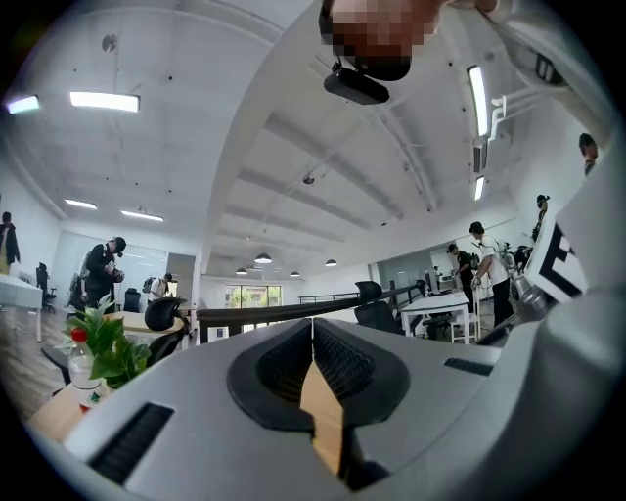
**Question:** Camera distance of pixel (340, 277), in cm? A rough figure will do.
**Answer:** 638 cm.

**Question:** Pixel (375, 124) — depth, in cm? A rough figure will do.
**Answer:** I'd estimate 179 cm.

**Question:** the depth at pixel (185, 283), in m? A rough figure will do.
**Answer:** About 3.68 m.

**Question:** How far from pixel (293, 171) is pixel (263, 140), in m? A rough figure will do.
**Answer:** The distance is about 0.99 m.

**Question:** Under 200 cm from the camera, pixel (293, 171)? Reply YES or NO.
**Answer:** NO

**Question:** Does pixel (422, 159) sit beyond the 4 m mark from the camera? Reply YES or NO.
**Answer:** NO

